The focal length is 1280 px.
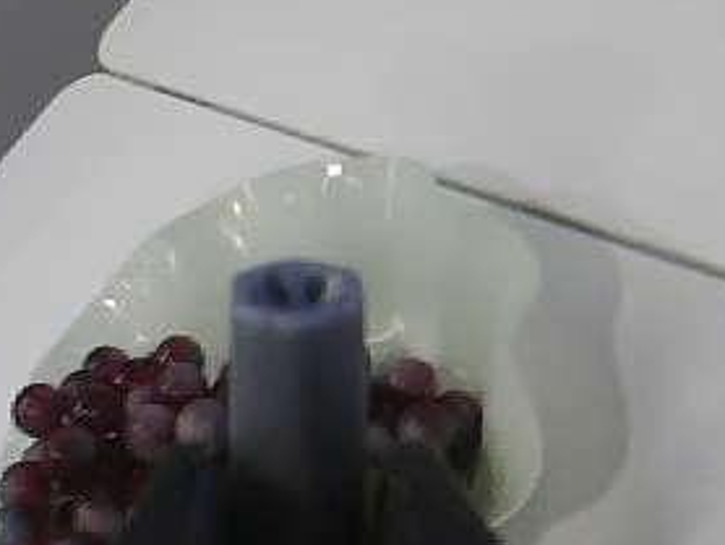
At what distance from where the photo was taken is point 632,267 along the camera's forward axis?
46.0 centimetres

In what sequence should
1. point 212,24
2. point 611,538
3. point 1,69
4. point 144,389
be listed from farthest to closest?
point 1,69 → point 212,24 → point 144,389 → point 611,538

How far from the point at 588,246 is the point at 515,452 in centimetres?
11.0

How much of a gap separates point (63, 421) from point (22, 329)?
188 mm

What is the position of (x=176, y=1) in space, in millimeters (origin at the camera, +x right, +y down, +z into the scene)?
(-110, -160, 745)

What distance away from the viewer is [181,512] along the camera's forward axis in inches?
4.01

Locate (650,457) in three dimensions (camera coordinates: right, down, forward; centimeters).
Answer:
(9.0, 5.8, 41.2)

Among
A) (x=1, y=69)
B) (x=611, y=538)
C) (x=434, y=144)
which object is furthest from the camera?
(x=1, y=69)

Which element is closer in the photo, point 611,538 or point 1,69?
point 611,538

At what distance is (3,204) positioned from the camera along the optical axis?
70.9cm

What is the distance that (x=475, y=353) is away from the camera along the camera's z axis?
1.443 feet

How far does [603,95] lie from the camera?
515 mm

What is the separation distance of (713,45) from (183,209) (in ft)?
0.843

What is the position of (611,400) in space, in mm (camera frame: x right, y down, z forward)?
(82, 42, 431)

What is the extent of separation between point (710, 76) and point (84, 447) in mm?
270

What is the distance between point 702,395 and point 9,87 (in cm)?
86.8

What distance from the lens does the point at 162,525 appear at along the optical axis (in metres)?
0.100

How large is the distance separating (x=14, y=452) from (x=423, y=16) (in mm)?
279

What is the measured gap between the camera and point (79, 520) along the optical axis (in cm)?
42.3

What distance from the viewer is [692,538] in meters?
0.389

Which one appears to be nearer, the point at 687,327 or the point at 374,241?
the point at 687,327

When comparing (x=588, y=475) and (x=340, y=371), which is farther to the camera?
(x=588, y=475)

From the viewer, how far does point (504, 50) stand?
0.564 m
